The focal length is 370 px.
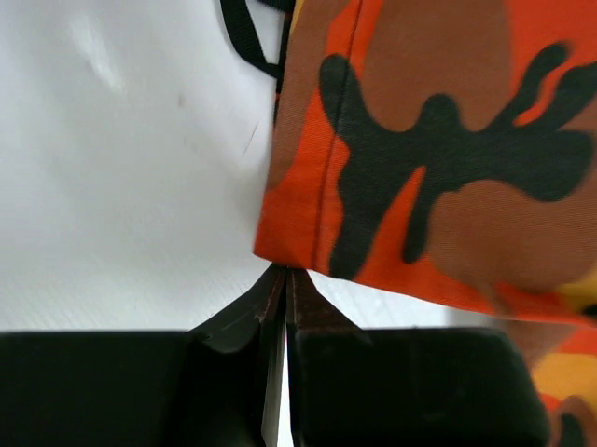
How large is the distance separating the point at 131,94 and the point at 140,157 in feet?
0.08

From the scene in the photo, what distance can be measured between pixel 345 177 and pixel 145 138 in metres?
0.09

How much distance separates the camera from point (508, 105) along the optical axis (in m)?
0.14

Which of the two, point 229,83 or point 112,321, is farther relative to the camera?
point 112,321

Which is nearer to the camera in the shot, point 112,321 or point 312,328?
point 312,328

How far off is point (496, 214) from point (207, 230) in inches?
4.94

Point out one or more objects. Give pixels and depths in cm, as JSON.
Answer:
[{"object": "orange hem", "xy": [308, 214], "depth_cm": 15.4}, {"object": "black drawstring", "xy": [244, 38], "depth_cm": 13.9}]

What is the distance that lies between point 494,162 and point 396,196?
0.139ft

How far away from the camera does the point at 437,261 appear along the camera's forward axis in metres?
0.16

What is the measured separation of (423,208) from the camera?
15.6 cm

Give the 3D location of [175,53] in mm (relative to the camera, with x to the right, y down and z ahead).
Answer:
(-49, -69, 141)

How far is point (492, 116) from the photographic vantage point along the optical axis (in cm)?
14.6

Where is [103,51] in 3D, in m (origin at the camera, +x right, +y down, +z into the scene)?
(-0.077, -0.069, 0.141)

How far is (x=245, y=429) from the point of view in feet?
0.23

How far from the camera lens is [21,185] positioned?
0.16 metres

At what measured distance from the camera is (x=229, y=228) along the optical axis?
163 mm

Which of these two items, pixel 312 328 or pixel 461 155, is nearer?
pixel 312 328

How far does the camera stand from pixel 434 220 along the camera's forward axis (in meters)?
0.16
